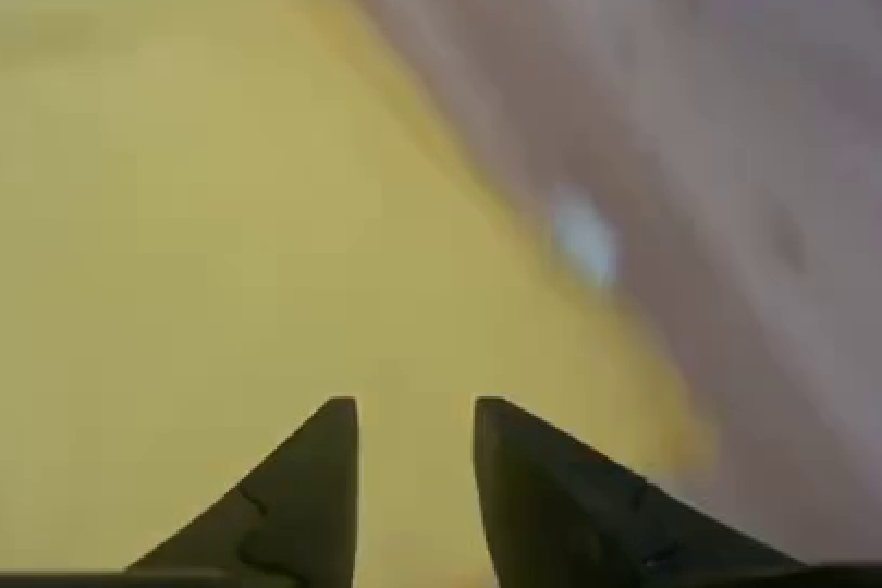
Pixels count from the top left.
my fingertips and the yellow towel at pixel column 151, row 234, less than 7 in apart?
yep
